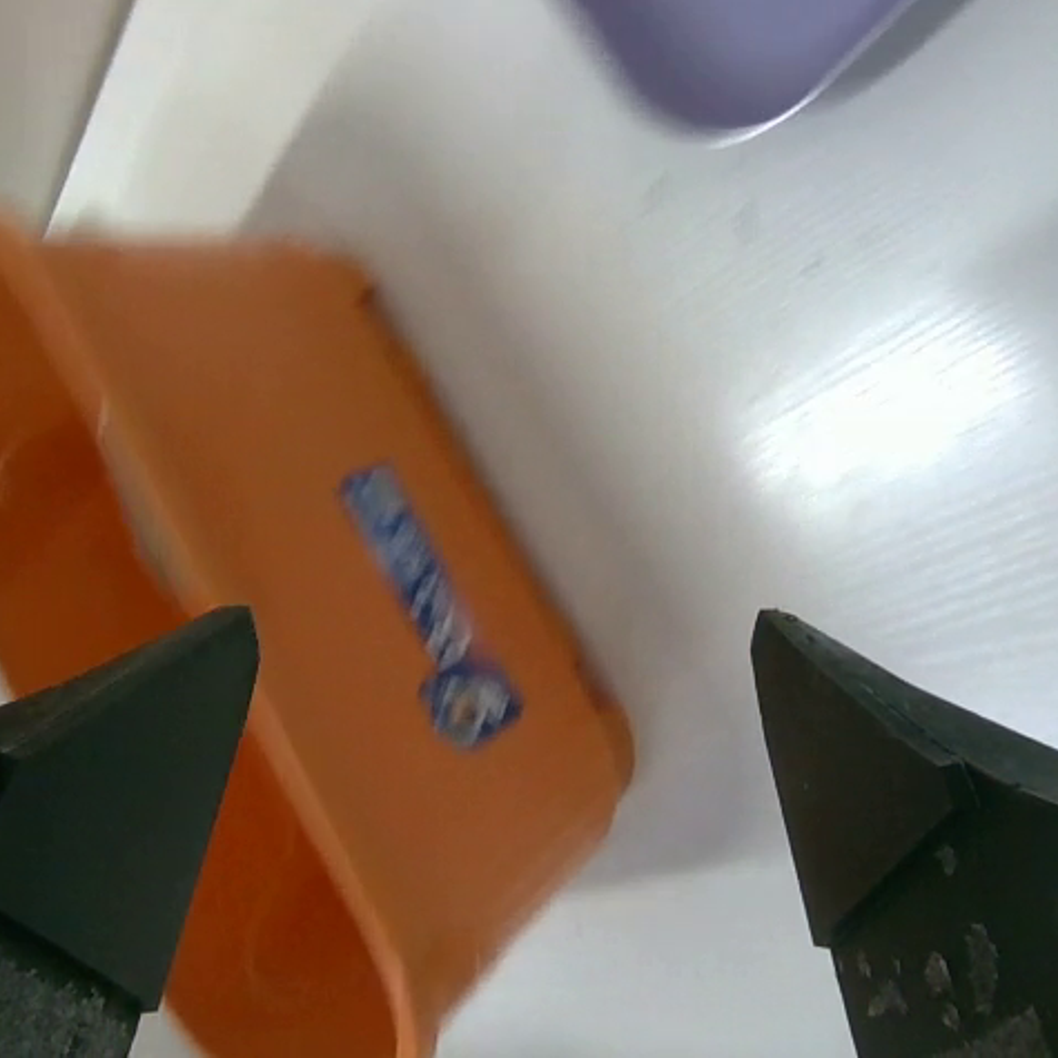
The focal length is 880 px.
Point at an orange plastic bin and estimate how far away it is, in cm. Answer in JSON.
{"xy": [214, 395], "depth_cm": 32.9}
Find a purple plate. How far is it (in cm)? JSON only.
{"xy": [725, 61], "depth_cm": 28.8}
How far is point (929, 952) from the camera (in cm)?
8.2
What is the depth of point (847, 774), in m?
0.10
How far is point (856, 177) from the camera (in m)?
0.28
